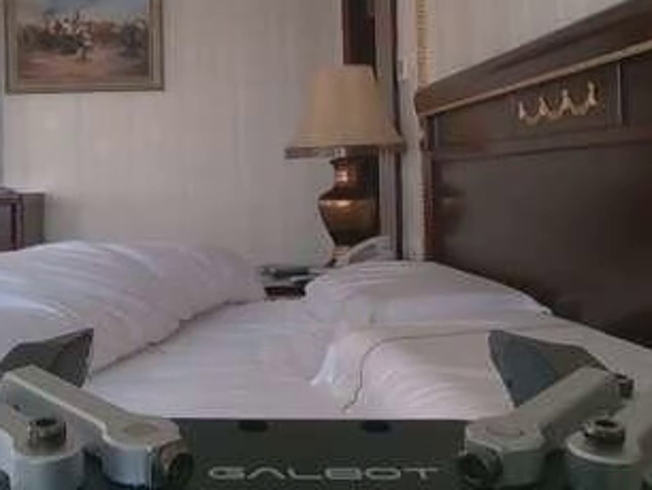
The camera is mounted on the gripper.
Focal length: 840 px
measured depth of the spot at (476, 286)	177 cm
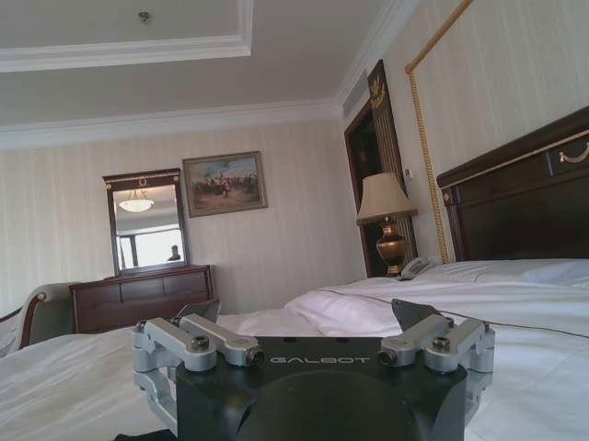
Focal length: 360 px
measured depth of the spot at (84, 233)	332 cm
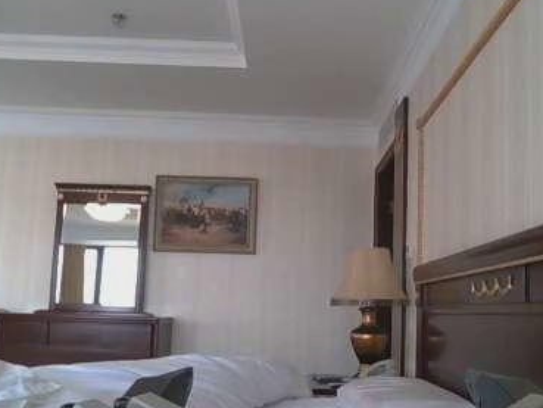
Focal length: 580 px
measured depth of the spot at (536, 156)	154 cm
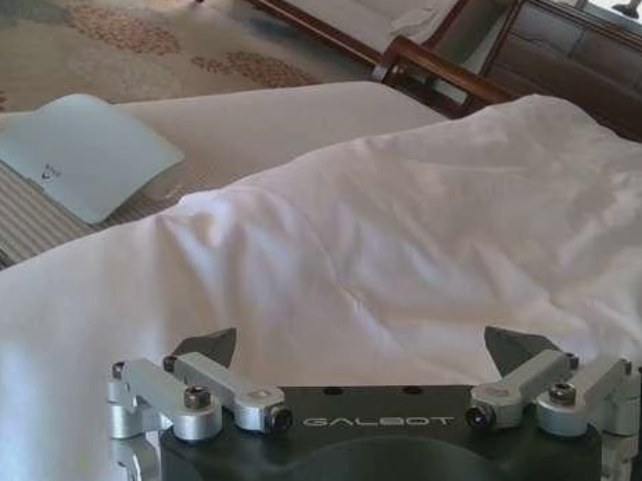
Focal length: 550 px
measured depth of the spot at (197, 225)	35 cm
